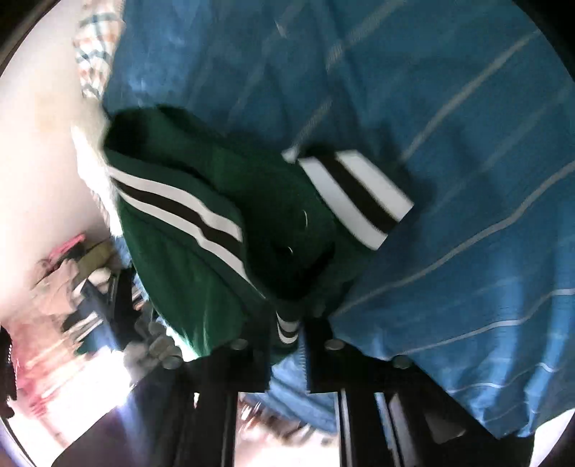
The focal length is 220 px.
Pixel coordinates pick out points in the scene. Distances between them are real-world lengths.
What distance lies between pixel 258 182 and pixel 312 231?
0.046 m

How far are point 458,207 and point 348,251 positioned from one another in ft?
0.228

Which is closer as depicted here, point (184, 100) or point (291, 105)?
point (291, 105)

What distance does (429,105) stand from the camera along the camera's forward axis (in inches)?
3.22

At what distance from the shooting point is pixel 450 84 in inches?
2.72

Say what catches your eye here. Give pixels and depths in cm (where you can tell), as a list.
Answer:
- jacket (201, 273)
- striped cuff (359, 197): 11.5 cm

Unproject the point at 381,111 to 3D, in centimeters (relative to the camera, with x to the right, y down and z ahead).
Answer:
(5.1, -6.9, 10.0)

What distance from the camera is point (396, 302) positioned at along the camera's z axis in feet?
0.466

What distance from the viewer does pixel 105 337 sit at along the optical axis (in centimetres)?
27.4

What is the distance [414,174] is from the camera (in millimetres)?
104

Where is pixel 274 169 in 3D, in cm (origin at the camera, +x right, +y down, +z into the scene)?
(-0.7, -4.2, 13.2)

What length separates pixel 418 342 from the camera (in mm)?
142

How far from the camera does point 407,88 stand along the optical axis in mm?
84

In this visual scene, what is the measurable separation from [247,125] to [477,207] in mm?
163

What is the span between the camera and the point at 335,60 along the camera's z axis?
97 mm

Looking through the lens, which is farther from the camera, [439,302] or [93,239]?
[93,239]

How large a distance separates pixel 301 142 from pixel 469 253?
0.412 feet

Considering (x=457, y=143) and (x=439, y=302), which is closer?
(x=457, y=143)
